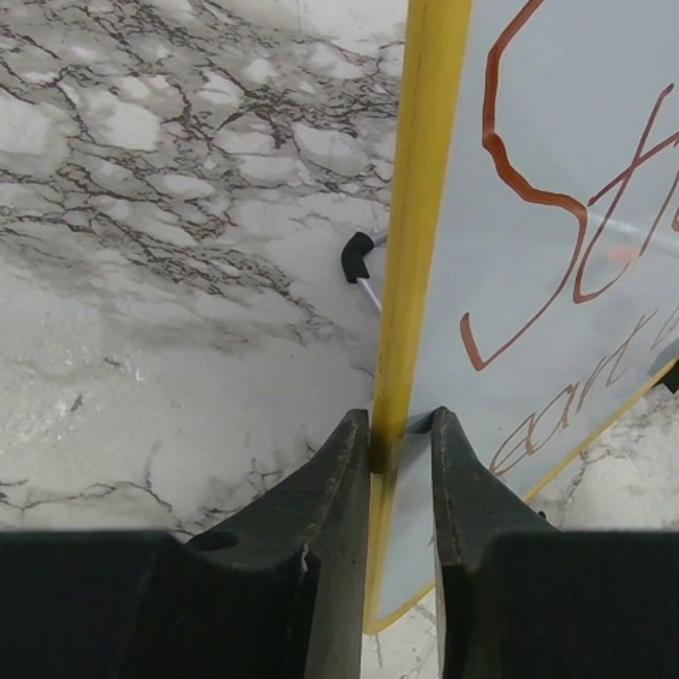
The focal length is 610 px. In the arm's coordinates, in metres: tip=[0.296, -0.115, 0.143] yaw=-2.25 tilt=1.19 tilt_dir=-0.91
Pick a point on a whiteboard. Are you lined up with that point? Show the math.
Whiteboard: at (661, 113)
Going straight down, the gripper lands at: (254, 458)
Error right in the image ≈ 0.030 m
Error up in the image ≈ 0.063 m
Image right, in the arm's axes = (cos(yaw), sin(yaw)) = (cos(-2.25), sin(-2.25)) = (-0.628, -0.778)
Image up, in the arm's axes = (-sin(yaw), cos(yaw)) = (0.778, -0.628)
Move = error right * image right + error up * image up = 0.030 * (-0.628, -0.778) + 0.063 * (0.778, -0.628) = (0.030, -0.063) m
New position = tip + move = (0.296, -0.115) + (0.030, -0.063) = (0.326, -0.178) m
Length of the move = sqrt(0.030^2 + (-0.063)^2) = 0.070 m
Lined up (within 0.02 m)? 0.070 >= 0.02, so no
